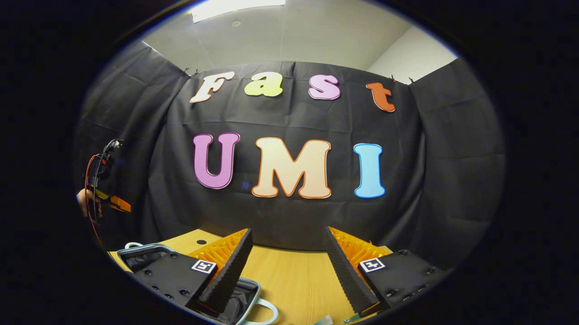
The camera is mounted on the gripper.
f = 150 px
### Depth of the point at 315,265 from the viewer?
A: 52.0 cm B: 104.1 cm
A

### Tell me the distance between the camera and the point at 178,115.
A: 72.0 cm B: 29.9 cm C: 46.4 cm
A

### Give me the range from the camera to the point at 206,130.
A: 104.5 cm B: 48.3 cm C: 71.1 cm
C

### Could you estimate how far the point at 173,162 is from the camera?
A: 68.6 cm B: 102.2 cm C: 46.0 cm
A

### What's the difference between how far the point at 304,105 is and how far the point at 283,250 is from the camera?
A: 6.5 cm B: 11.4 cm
B

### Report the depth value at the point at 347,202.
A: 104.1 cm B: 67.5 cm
B

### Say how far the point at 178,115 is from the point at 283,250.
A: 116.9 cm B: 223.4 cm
A

